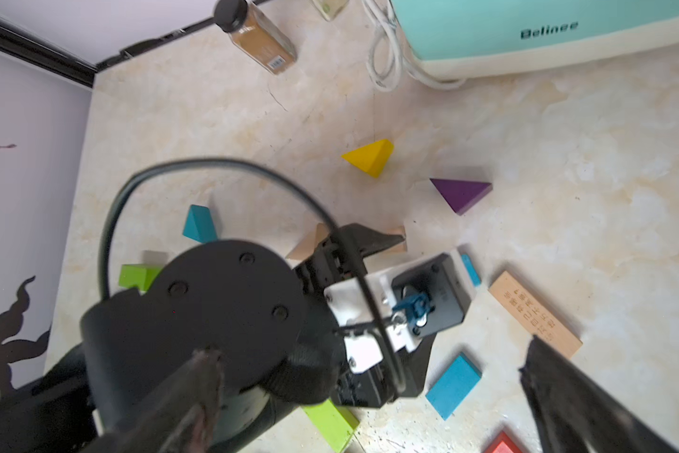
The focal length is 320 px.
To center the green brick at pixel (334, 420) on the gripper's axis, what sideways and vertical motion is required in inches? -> Left: 2 inches; down: 10 inches
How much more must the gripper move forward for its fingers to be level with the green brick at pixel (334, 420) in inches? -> 5 inches
